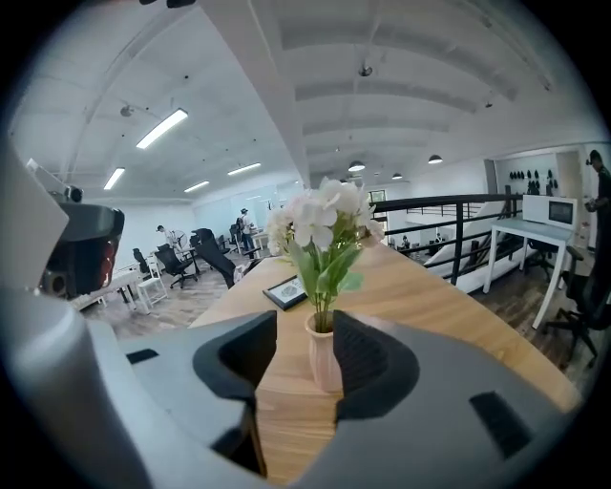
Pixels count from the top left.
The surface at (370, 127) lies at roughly 12ft from the camera.
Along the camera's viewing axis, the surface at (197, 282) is 9ft out.
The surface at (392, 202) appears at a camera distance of 3ft.
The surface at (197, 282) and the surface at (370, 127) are 21ft apart.
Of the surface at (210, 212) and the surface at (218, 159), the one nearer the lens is the surface at (218, 159).
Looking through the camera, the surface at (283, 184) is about 17ft away.
